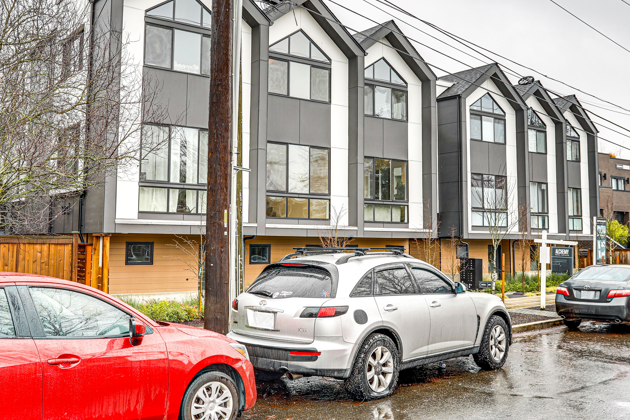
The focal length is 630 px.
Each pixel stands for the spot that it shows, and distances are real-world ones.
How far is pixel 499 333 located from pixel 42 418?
22.5 ft

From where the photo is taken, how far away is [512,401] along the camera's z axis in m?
7.56

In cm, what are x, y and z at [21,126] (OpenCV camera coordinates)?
(-508, -146, 1076)

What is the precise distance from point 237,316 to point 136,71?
29.5 feet

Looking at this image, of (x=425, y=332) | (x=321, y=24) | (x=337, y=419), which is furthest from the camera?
(x=321, y=24)

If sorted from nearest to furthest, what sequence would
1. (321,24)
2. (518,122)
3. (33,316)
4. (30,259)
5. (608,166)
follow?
(33,316), (30,259), (321,24), (518,122), (608,166)

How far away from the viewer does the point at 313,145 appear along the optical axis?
20058mm

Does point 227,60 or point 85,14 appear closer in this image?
point 227,60

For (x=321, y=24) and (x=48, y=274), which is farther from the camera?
(x=321, y=24)

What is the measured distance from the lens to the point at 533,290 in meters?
23.0

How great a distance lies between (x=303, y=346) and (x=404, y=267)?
196 cm

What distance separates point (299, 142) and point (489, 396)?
13.0 m

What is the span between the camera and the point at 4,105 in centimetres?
1048

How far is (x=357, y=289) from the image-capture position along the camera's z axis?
7547 millimetres

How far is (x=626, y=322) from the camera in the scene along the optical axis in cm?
1324

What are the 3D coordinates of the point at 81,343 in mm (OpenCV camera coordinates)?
(-1884, 1074, 5107)

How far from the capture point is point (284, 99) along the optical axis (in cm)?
1946

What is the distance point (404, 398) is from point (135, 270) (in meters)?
11.0

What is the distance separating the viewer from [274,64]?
19436mm

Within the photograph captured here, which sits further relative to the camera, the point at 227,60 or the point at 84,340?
the point at 227,60

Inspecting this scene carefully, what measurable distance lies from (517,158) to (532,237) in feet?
11.8

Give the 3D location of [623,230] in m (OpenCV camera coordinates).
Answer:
(18.25, 1.22, 37.16)

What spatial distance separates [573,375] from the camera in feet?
30.0
